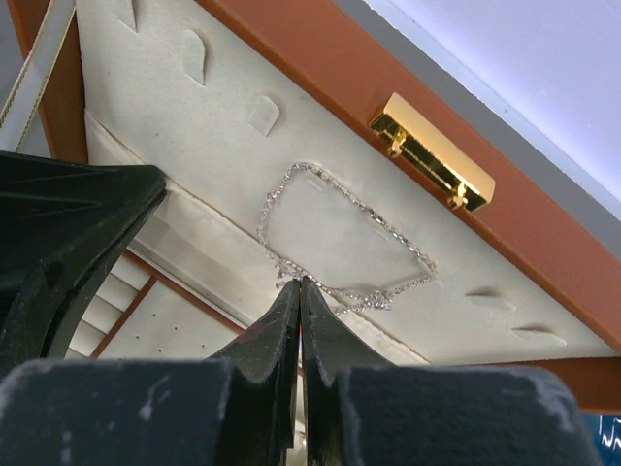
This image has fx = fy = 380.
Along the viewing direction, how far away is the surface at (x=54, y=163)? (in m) approximately 0.152 m
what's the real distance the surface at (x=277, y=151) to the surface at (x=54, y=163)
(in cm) approximately 9.7 cm
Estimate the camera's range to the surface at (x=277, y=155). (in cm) approximately 12.3 cm
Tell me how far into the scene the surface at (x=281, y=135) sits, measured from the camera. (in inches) approximately 4.5 in
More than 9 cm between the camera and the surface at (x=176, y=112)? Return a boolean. true
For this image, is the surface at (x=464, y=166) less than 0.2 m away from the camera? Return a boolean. true
